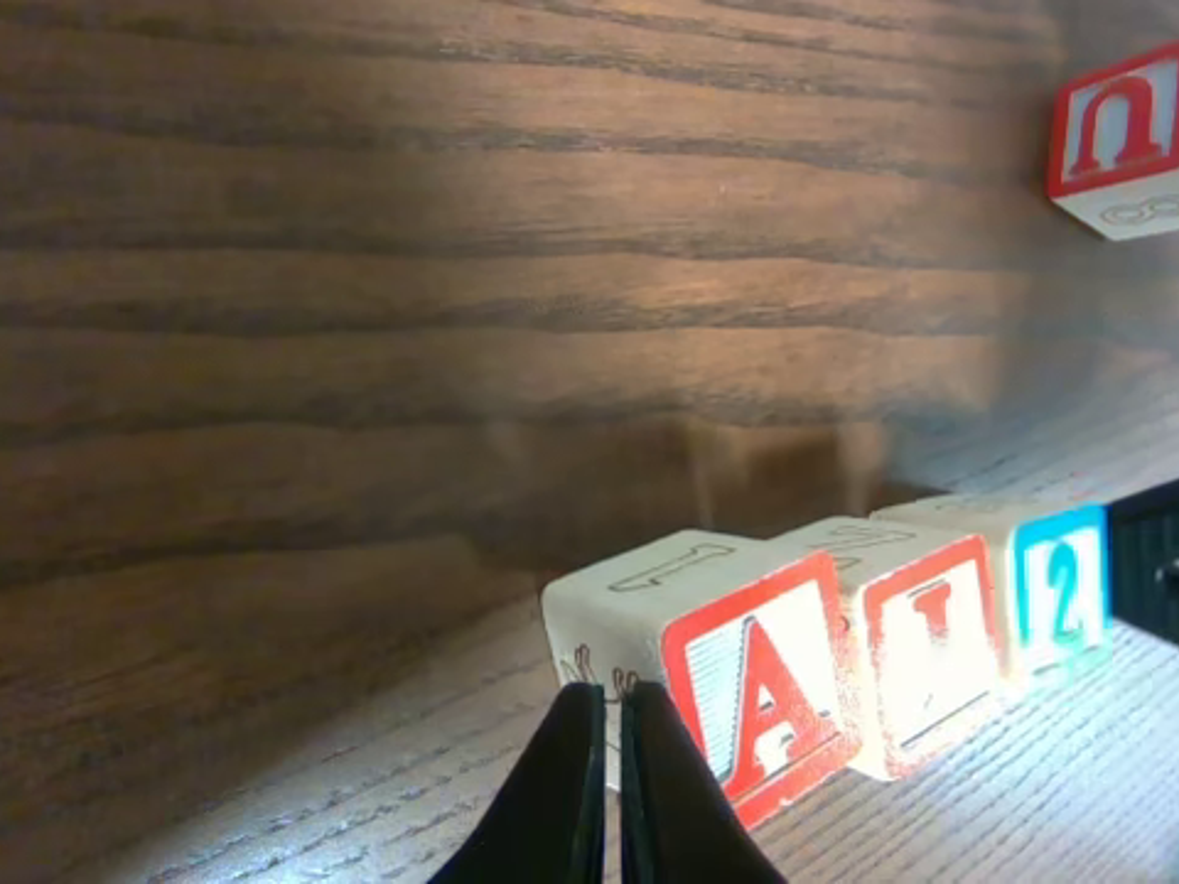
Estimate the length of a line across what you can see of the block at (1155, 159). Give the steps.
Physical size: about 4.0 cm
Edge pixels: (1135, 58), (1170, 231)
Size in the image = sqrt((1170 - 1135)^2 + (231 - 58)^2) = 177 px
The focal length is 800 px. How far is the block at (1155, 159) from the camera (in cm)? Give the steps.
Depth = focal length * physical size / size in the image = 800 * 4.0 / 177 = 18.1 cm
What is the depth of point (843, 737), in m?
0.105
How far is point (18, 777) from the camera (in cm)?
8.4
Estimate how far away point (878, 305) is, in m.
0.156
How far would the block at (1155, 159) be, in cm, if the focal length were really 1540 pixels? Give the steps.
Depth = focal length * physical size / size in the image = 1540 * 4.0 / 177 = 34.8 cm
